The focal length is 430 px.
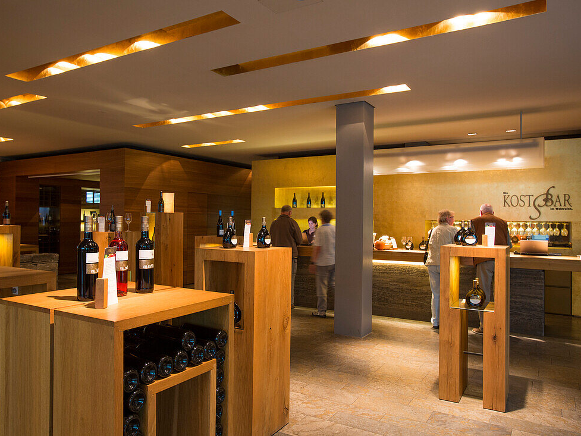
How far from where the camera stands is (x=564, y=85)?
4.63 metres

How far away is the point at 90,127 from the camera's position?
22.5 feet

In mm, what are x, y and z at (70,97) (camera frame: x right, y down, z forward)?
(-2648, -1453, 5076)

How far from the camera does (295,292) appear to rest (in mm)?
7202

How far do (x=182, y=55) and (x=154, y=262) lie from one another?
188cm

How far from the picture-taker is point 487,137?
7.65 metres

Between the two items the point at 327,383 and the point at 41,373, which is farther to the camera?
the point at 327,383

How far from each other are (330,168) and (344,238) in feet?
10.8

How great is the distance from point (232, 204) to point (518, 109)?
22.4 feet

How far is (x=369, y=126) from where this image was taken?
18.0ft

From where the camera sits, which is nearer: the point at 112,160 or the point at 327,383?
the point at 327,383

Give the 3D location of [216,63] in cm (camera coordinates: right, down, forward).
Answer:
(-69, -144, 396)

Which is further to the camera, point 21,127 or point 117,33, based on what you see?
point 21,127

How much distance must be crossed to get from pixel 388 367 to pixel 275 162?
5.66 meters

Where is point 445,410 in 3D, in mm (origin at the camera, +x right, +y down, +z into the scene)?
(1176, 1463, 3306)

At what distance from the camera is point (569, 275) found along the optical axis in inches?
276

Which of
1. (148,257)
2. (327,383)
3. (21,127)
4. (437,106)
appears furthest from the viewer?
(21,127)

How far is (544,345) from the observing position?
5132 mm

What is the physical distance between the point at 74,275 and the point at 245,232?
9508mm

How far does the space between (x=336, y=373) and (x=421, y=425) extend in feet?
3.63

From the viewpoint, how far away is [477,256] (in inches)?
137

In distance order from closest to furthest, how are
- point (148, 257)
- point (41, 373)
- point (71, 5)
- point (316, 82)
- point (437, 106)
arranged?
point (41, 373), point (148, 257), point (71, 5), point (316, 82), point (437, 106)

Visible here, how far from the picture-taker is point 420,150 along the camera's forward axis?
660 cm
